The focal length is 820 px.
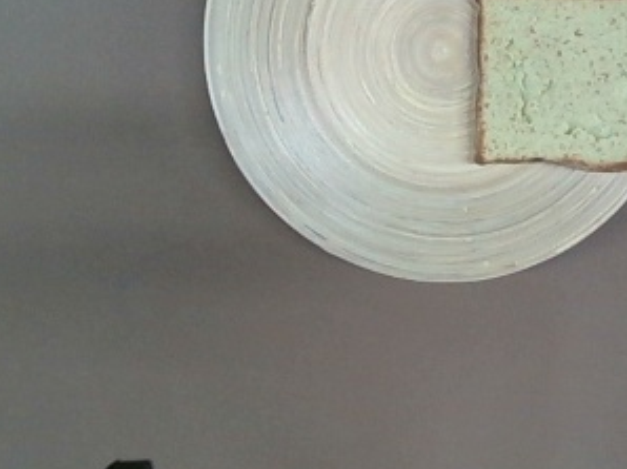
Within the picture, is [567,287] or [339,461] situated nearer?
[567,287]

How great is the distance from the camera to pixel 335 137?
55.2 cm

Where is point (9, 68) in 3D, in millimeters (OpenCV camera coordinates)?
(-204, -114, 587)

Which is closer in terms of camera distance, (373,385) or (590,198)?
(590,198)

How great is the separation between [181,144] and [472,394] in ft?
0.917

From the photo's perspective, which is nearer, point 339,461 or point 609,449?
point 609,449

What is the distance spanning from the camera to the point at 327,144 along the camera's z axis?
0.552 metres

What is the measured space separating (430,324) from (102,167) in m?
0.259

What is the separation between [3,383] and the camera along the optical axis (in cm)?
66.9

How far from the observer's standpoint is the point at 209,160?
0.589m

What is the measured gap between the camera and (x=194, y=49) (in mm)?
565

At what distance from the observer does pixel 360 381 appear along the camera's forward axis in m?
0.624

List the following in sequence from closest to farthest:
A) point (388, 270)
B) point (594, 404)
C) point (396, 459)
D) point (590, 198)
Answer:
point (590, 198) < point (388, 270) < point (594, 404) < point (396, 459)

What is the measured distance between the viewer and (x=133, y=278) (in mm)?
624

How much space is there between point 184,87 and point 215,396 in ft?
0.766

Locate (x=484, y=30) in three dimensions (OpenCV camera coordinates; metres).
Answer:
(0.108, -0.130, 0.502)

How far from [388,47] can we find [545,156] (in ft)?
0.418

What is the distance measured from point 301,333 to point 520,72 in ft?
0.827

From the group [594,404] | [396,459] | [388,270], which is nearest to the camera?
[388,270]

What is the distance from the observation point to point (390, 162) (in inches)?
21.80

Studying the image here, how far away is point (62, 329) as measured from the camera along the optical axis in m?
0.646

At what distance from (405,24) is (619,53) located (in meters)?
0.142

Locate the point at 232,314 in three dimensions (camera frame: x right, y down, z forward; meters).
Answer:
(-0.057, 0.057, 0.622)
